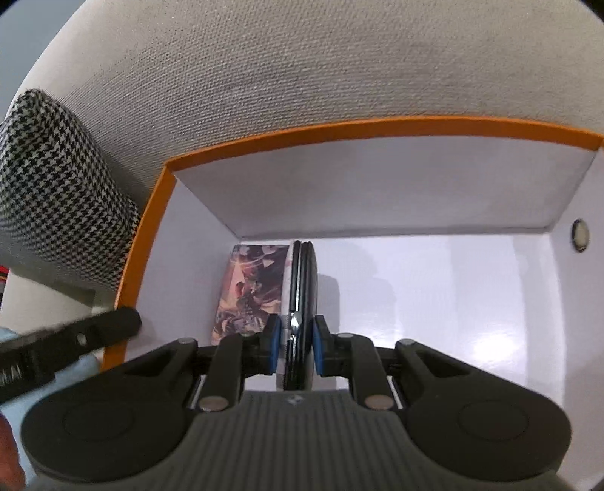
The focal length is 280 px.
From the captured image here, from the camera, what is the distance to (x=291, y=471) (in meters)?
0.04

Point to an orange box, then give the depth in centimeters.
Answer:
[340, 130], 13.2 centimeters

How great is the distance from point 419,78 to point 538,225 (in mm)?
149

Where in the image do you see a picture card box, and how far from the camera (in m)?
(251, 287), 0.206 m

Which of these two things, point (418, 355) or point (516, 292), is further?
point (516, 292)

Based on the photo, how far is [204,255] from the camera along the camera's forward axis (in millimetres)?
203

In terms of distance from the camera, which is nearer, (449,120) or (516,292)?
(449,120)

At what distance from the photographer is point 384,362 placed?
87 mm

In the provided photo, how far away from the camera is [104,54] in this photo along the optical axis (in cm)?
12.9

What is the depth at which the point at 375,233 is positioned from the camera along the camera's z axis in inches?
8.47

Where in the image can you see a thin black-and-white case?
(302, 280)

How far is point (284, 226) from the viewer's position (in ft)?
0.74

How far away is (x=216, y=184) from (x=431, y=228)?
0.16 m

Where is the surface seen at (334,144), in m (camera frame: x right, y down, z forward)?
(0.020, -0.057, 0.139)

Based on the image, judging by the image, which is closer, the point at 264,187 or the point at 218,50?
the point at 218,50

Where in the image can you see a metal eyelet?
[580, 234]

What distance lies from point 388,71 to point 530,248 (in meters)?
0.17

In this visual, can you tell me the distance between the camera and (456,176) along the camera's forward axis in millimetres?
141

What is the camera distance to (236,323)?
7.81 inches

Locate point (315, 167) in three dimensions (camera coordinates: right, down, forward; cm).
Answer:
(1.1, -5.0, 15.8)

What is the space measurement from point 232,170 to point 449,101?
0.441ft
